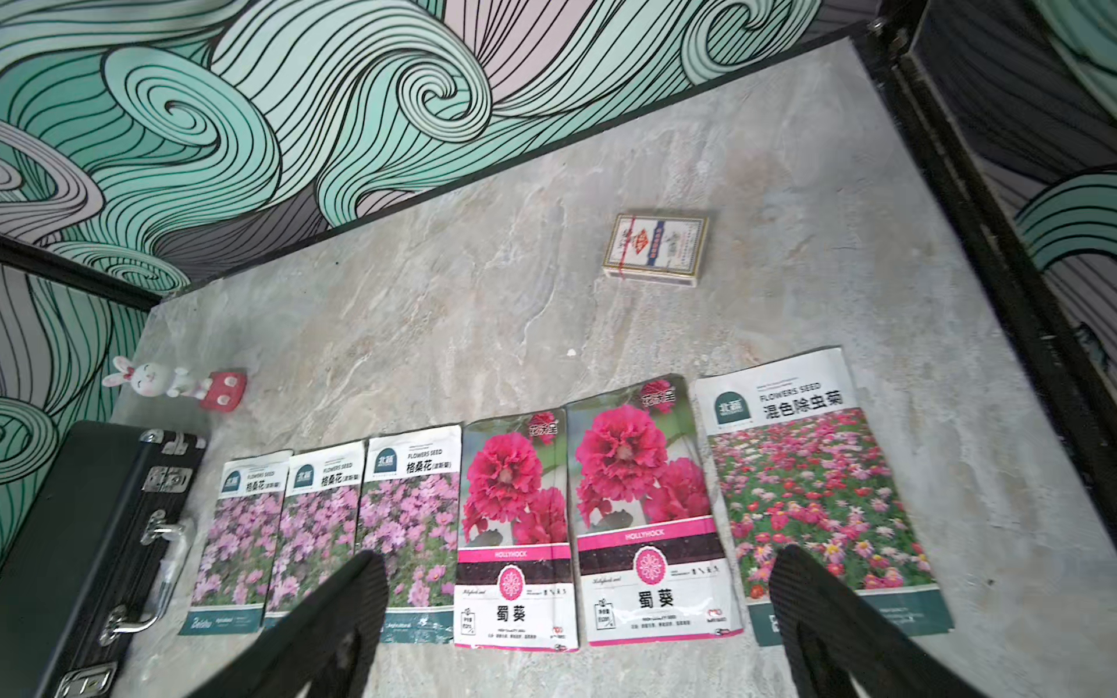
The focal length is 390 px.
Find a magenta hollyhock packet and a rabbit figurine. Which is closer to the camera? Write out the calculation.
Magenta hollyhock packet: pixel (657, 573), depth ≈ 29.2 cm
Rabbit figurine: pixel (153, 379), depth ≈ 48.2 cm
Depths: 29.2 < 48.2
Closer: magenta hollyhock packet
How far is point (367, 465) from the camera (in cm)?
40.6
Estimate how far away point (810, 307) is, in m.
0.321
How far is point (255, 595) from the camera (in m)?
0.400
